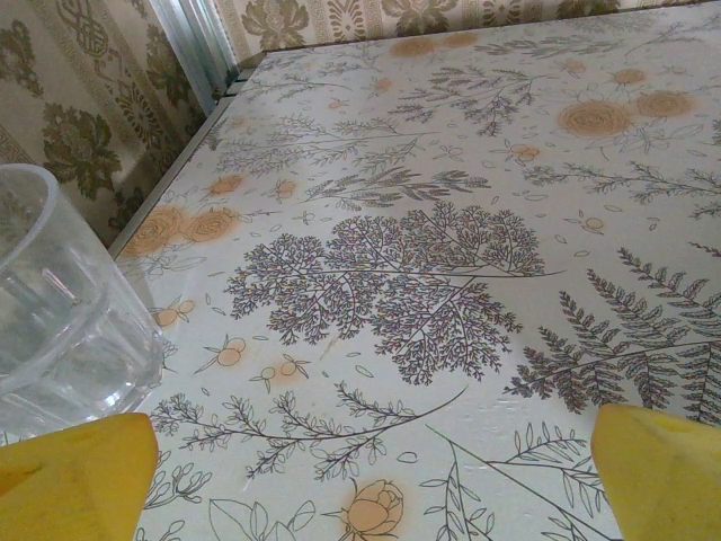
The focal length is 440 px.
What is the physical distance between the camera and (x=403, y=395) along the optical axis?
0.557 feet

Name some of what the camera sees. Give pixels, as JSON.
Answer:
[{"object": "clear plastic cup", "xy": [62, 317]}]

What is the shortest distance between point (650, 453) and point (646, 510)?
0.036 feet

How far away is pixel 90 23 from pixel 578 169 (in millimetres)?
366

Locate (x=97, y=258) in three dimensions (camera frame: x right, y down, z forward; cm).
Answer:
(-10.0, -0.5, 16.3)

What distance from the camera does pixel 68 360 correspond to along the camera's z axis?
16.2cm

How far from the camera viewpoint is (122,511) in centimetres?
8.4

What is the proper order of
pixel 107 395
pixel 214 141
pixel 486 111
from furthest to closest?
pixel 214 141 → pixel 486 111 → pixel 107 395

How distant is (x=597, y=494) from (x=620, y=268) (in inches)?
3.80

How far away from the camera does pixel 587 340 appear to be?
170 mm

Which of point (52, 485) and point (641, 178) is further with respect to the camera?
point (641, 178)

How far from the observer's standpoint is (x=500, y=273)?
200 mm

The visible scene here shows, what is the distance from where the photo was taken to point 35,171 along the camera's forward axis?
15.9cm

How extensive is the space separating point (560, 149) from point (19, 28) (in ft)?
1.147

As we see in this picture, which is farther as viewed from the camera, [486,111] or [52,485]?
[486,111]

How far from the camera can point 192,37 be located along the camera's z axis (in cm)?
42.6

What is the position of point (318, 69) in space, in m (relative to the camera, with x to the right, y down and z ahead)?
(-0.041, -0.178, 0.386)

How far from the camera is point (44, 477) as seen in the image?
67 mm
